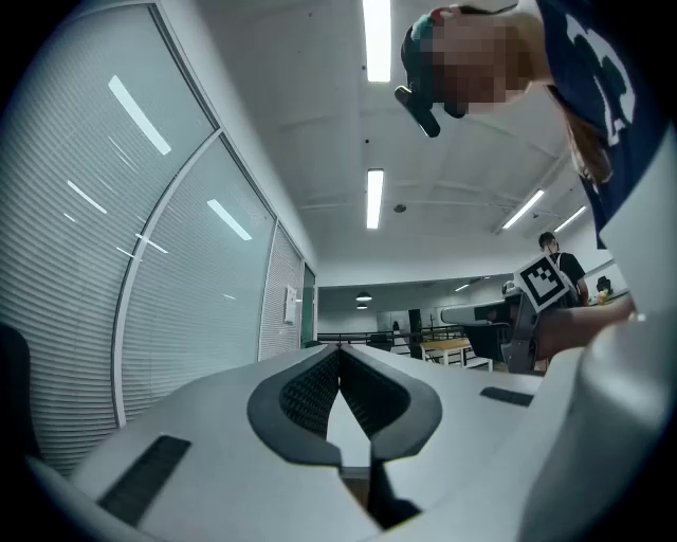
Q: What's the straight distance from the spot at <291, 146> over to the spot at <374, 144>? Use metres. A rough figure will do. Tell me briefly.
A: It comes to 1.3 m.
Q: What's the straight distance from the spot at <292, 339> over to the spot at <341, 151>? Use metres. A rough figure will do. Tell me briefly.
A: It comes to 2.9 m.
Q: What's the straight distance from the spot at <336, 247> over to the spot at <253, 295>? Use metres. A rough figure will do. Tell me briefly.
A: It comes to 2.9 m.
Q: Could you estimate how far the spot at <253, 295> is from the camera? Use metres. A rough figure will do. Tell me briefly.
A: Close to 1.3 m.
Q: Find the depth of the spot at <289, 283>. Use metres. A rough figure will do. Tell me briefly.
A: I'd say 2.1 m.
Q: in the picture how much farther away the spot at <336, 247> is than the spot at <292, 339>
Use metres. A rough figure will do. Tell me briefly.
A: The spot at <336, 247> is 2.0 m farther back.
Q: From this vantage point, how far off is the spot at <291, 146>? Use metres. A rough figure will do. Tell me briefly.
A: Around 2.1 m.
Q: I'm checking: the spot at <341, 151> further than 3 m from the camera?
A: No.
